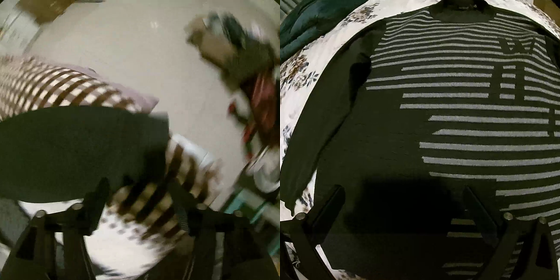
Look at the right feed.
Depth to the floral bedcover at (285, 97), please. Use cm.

34.3 cm.

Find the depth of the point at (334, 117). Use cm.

23.4 cm.

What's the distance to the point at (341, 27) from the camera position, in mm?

391 mm.

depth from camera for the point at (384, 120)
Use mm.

209 mm.

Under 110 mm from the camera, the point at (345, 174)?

No.

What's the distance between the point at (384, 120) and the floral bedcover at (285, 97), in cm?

47.3 cm.

